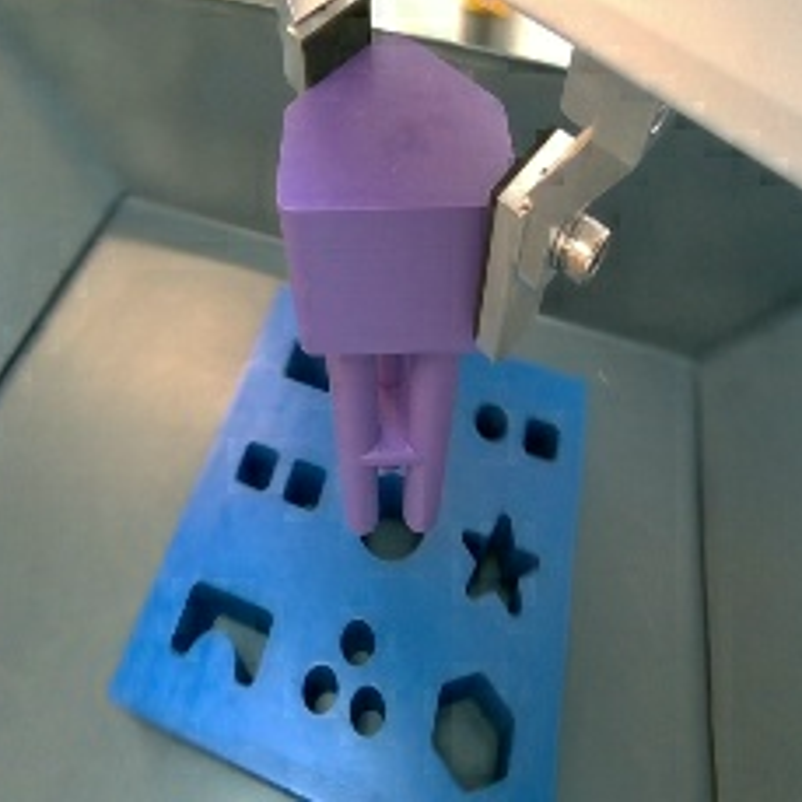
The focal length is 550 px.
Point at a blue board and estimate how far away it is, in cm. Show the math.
Pixel: (278, 642)
Opposite edges: (187, 514), (564, 624)
Size in pixels = √((564 - 187)² + (624 - 514)²) = 393 px
True size ≈ 22.5 cm
Distance from the camera = focal length · true size / size in pixels = 550 · 22.5 / 393 = 31.5 cm
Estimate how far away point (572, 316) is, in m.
0.46
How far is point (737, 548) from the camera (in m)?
0.35
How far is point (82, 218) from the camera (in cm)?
50.8
